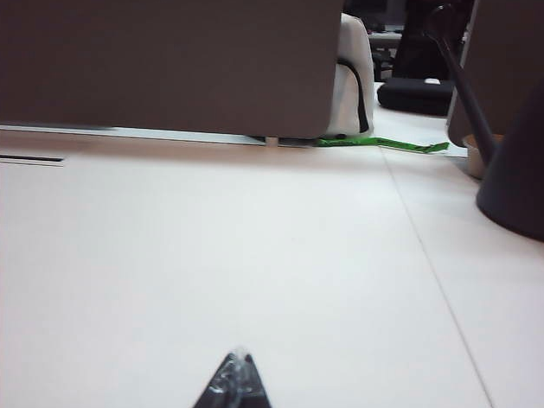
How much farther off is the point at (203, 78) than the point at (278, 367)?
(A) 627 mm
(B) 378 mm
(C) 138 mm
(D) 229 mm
B
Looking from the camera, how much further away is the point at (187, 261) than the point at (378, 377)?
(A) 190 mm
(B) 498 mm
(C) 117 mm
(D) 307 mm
C
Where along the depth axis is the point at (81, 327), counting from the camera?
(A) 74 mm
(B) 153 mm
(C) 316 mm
C
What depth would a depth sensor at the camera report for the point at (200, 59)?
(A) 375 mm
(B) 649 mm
B
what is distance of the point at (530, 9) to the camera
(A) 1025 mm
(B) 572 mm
B
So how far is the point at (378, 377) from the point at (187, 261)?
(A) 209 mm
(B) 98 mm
A
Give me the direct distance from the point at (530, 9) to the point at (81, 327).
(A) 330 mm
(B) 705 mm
B
